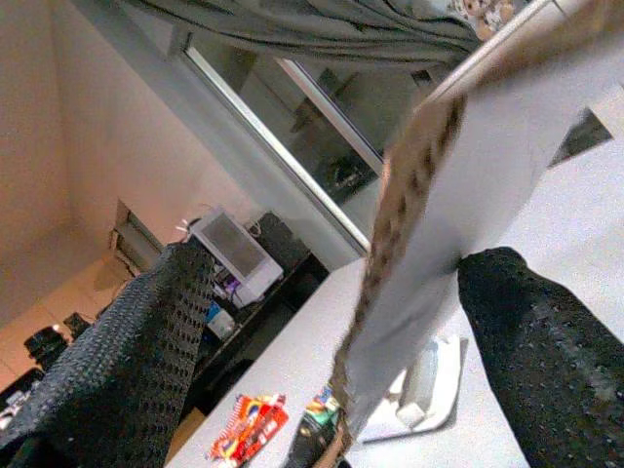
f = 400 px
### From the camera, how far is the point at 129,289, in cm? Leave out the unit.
7.7

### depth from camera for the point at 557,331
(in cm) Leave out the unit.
6.5

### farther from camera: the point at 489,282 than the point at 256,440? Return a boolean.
False

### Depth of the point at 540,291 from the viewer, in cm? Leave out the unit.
7.3

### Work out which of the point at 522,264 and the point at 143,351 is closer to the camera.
point at 143,351

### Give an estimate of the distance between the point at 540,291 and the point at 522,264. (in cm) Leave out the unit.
1.4

